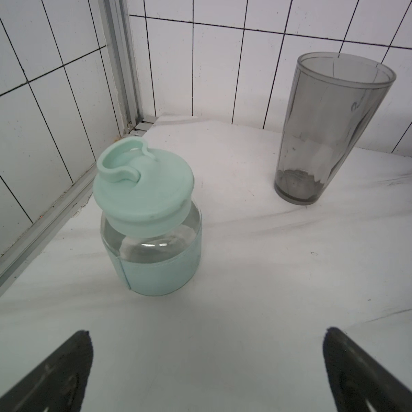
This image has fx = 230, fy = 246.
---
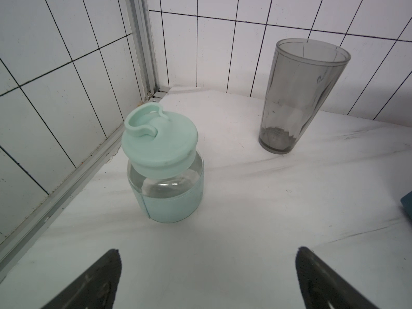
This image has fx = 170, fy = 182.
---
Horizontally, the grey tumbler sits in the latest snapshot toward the right.
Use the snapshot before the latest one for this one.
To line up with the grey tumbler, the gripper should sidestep right.
